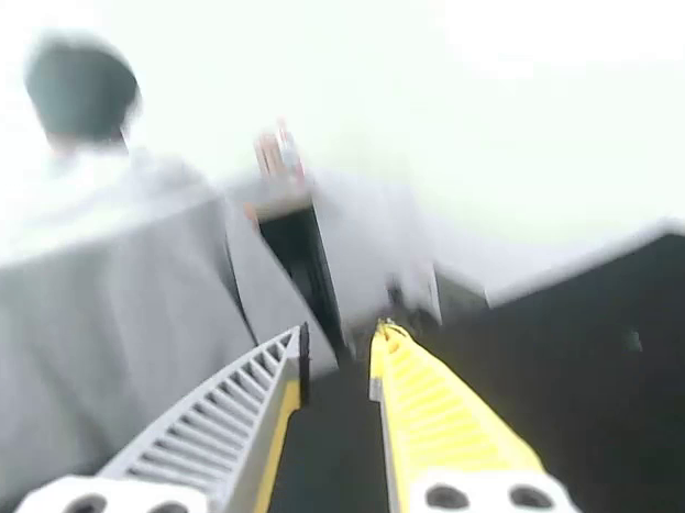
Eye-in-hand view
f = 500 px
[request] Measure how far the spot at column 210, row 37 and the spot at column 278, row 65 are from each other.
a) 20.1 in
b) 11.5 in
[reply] b) 11.5 in
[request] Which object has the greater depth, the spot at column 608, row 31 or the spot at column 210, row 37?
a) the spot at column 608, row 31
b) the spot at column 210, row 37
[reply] b) the spot at column 210, row 37
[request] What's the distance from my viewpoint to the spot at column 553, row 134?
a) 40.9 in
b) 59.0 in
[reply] a) 40.9 in
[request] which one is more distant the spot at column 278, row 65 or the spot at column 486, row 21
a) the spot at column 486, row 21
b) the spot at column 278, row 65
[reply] b) the spot at column 278, row 65
